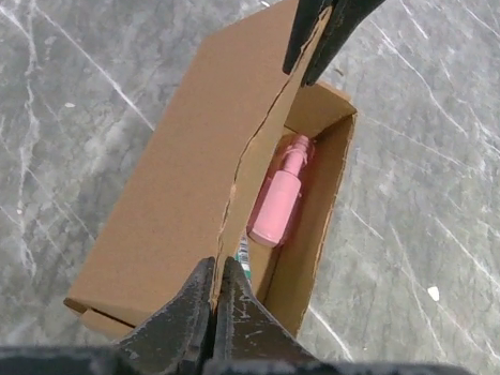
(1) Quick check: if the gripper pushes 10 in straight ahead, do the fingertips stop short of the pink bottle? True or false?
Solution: False
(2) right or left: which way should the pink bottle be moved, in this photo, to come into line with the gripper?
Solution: Left
